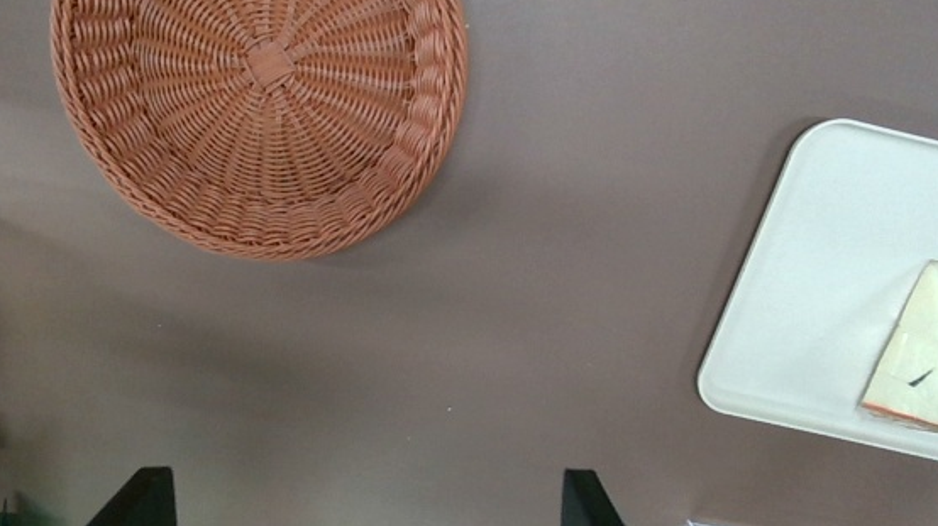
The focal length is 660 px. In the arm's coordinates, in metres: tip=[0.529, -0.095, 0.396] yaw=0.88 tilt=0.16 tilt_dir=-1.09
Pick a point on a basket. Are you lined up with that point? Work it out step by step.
Basket: at (261, 43)
Going straight down, the gripper lands at: (434, 184)
Error right in the image ≈ -0.130 m
Error up in the image ≈ 0.110 m
Image right, in the arm's axes = (cos(yaw), sin(yaw)) = (cos(0.88), sin(0.88)) = (0.637, 0.771)
Image up, in the arm's axes = (-sin(yaw), cos(yaw)) = (-0.771, 0.637)
Move = error right × image right + error up × image up = -0.130 × (0.637, 0.771) + 0.110 × (-0.771, 0.637) = (-0.168, -0.030) m
New position = tip + move = (0.529, -0.095) + (-0.168, -0.030) = (0.361, -0.125) m
Distance to move = √((-0.168)² + (-0.030)²) = 0.171 m
Lined up (within 0.02 m)? 0.171 ≥ 0.02, so no
